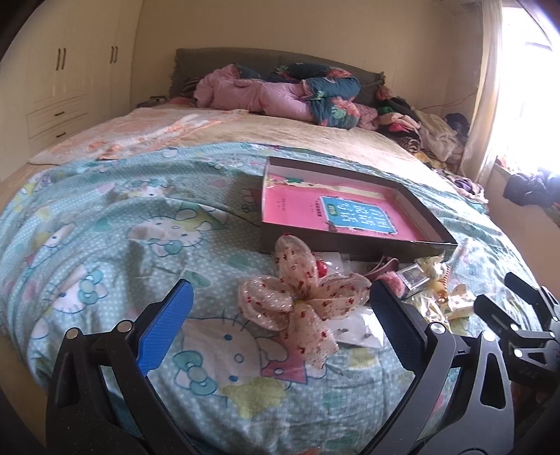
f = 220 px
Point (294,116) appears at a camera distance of 119.3 cm.
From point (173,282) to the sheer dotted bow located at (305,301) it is 12.1 cm.
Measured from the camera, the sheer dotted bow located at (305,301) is 16.5 cm away.
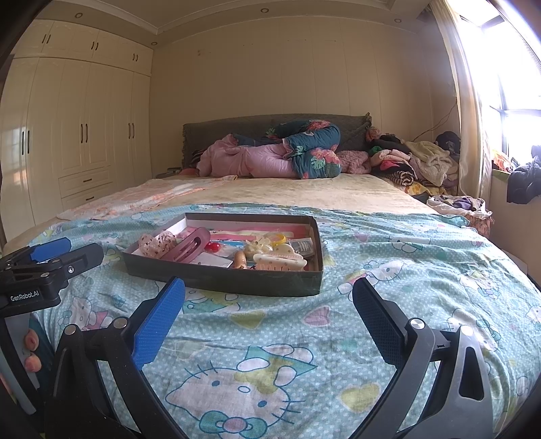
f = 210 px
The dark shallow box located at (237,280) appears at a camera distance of 24.3 cm.
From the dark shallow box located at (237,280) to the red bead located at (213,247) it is 11.3 cm.
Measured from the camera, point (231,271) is 23.9 cm away.
